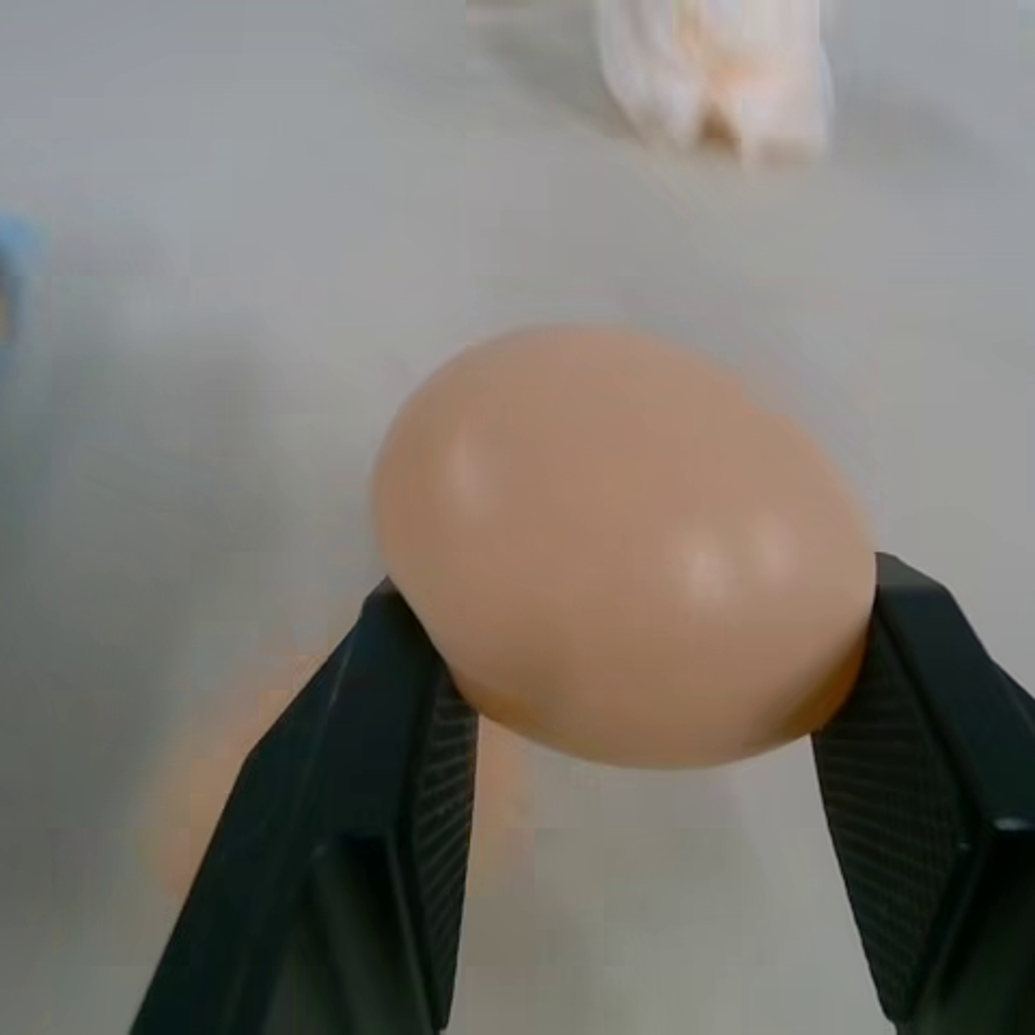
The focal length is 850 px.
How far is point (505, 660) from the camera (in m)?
0.070
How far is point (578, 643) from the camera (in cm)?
6.8
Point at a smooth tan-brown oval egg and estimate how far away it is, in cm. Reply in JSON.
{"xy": [628, 544], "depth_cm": 6.7}
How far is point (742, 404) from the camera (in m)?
0.081
